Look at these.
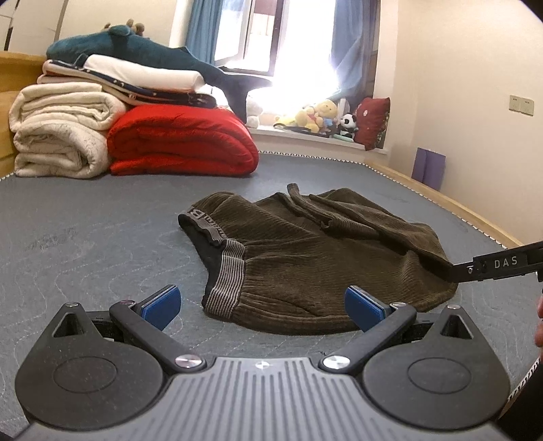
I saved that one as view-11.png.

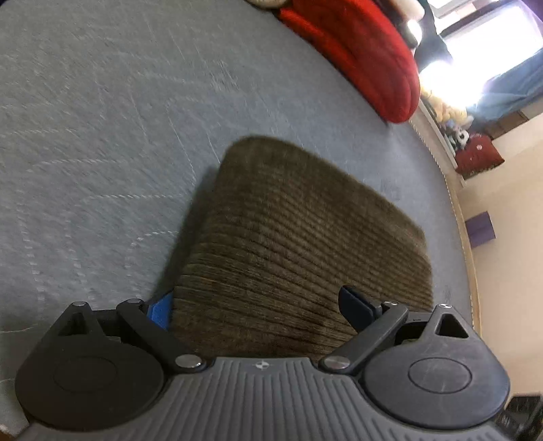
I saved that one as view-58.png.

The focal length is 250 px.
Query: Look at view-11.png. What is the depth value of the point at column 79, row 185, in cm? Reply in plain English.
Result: In camera coordinates, the point at column 79, row 185 has a depth of 74.9 centimetres.
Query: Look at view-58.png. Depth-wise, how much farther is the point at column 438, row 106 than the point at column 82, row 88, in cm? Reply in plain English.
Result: From the camera, the point at column 438, row 106 is more distant than the point at column 82, row 88 by 113.7 centimetres.
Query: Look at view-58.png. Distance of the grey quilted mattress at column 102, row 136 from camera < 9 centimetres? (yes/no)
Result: No.
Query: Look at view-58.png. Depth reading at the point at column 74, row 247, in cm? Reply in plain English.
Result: The distance from the camera to the point at column 74, row 247 is 13.2 centimetres.
